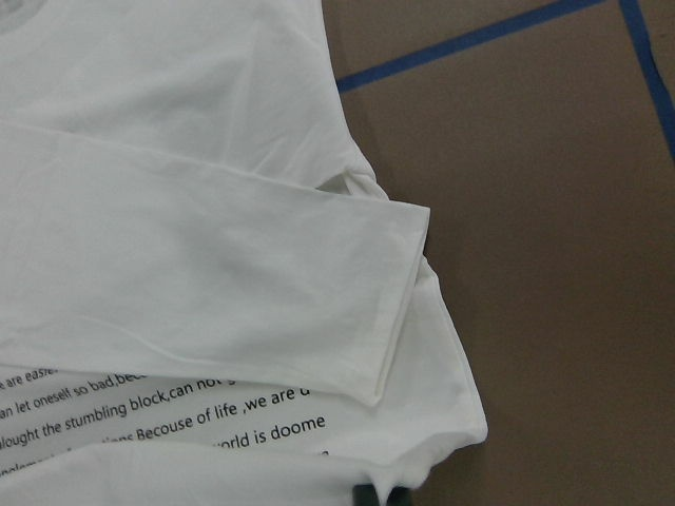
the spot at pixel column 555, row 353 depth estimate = 297 mm
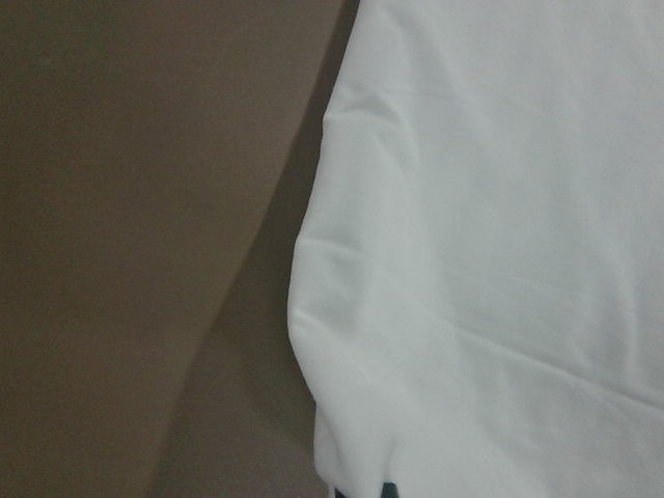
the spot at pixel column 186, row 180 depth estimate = 210 mm
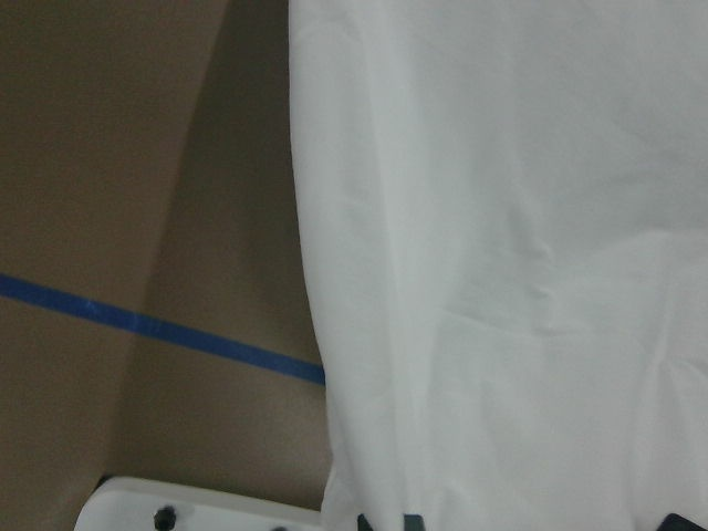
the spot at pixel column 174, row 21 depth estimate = 218 mm
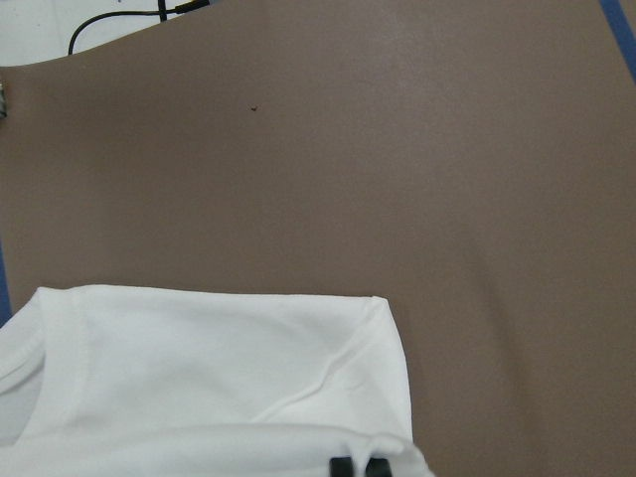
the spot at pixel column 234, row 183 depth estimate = 281 mm
